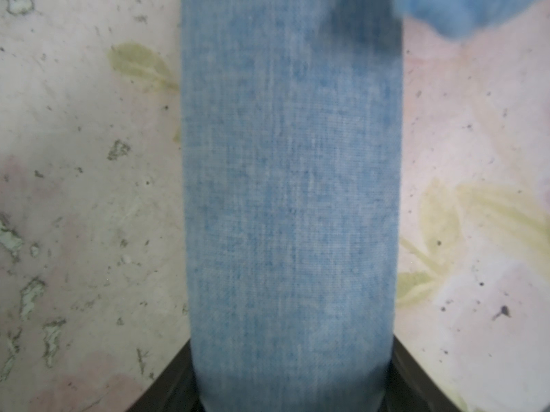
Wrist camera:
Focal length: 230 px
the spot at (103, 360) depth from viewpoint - 0.105 metres
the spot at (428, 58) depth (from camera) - 0.087 metres
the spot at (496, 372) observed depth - 0.094 metres
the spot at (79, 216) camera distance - 0.101 metres
